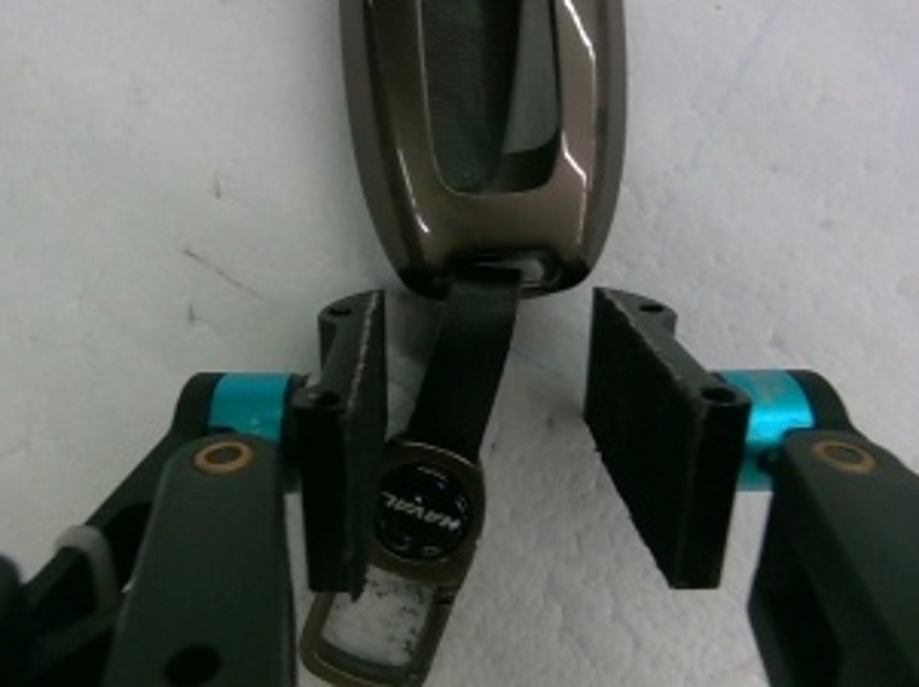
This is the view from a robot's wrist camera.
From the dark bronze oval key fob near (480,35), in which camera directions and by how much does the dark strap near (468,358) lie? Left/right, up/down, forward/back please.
Left 0.2 cm / down 4.7 cm / forward 0.3 cm

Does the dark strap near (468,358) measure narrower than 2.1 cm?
Yep

